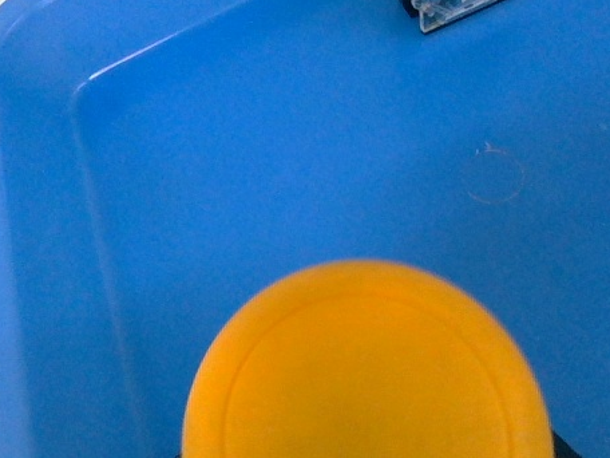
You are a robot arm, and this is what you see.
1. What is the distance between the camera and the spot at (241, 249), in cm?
15.8 cm
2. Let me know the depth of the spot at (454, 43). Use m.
0.169 m
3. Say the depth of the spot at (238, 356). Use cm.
6.6 cm
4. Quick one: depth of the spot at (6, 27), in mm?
181 mm
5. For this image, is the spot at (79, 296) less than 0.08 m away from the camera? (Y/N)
N
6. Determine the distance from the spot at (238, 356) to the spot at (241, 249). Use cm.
9.3 cm
